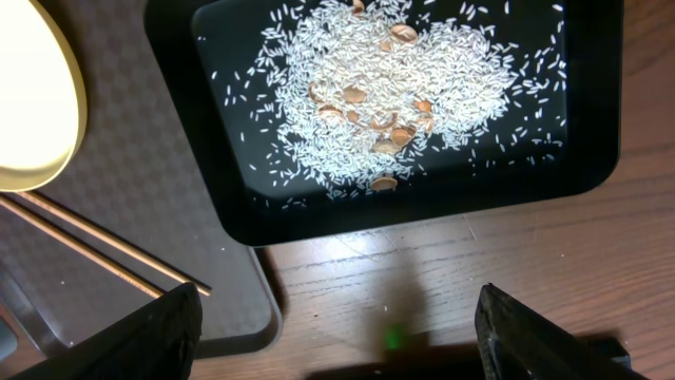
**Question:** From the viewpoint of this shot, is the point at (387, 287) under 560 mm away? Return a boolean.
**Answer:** True

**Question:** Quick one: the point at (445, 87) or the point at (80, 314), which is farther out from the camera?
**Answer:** The point at (80, 314).

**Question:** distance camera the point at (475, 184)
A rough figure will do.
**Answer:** 260 mm.

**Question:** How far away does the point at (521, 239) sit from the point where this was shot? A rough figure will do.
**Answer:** 279 mm.

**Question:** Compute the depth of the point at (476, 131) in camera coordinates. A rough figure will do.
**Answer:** 249 mm.

